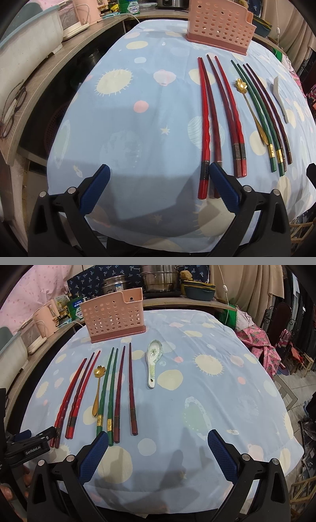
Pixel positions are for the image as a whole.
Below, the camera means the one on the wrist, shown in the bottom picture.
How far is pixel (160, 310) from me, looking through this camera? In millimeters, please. Approximately 487 mm
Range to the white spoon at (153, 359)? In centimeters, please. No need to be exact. Approximately 24 cm
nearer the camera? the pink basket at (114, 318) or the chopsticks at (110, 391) The chopsticks
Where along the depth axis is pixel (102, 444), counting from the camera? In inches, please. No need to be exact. Approximately 4 in
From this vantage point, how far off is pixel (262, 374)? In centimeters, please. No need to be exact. Approximately 21 cm
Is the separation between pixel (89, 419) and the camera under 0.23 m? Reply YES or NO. YES
